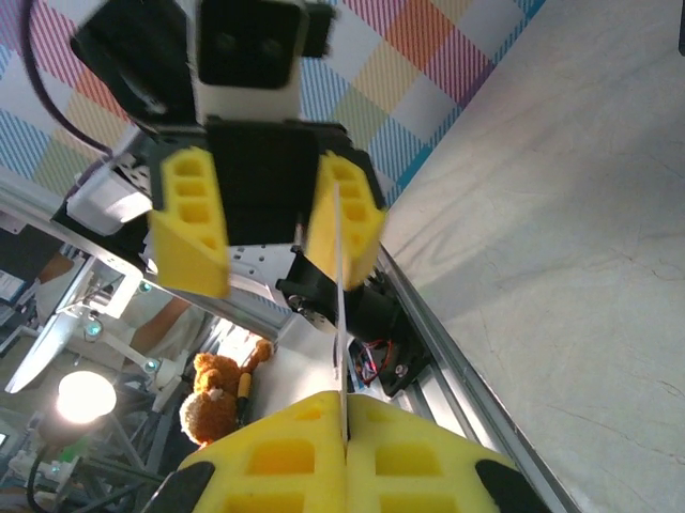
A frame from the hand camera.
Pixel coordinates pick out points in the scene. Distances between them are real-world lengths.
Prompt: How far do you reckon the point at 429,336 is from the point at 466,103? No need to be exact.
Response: About 48cm.

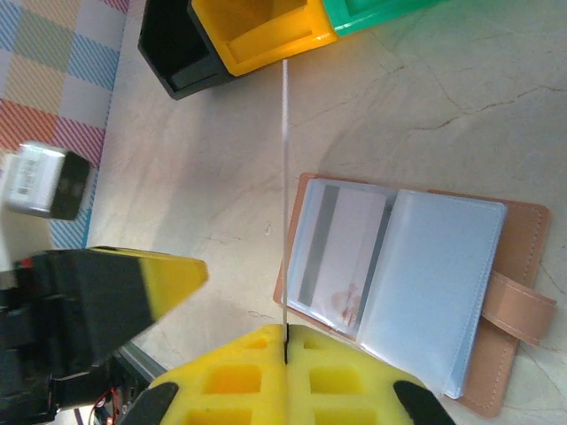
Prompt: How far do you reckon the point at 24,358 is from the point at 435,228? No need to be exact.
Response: About 21cm.

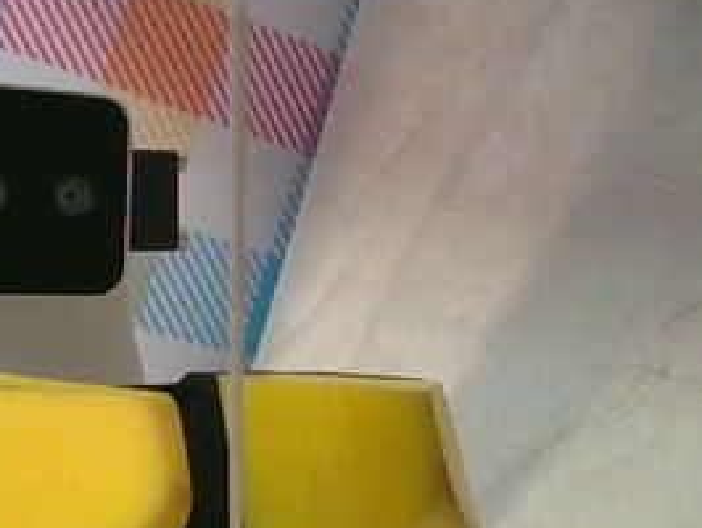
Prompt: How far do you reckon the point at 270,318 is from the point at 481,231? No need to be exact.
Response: About 27cm.

